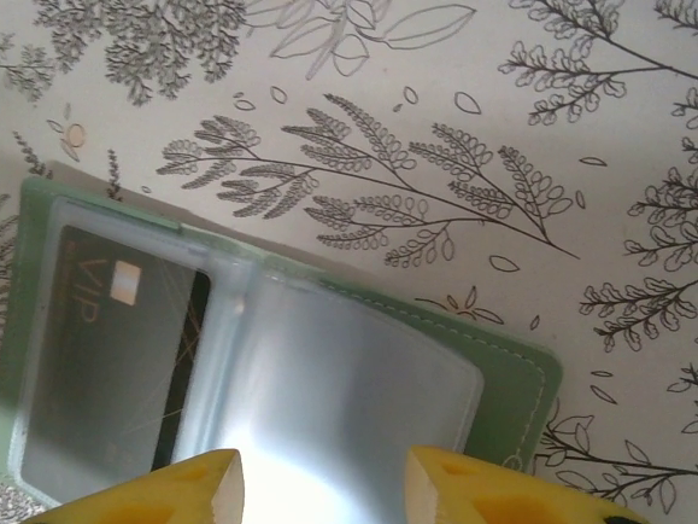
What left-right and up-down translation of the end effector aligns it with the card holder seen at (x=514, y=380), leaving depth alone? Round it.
Right 4 centimeters and up 1 centimeter.
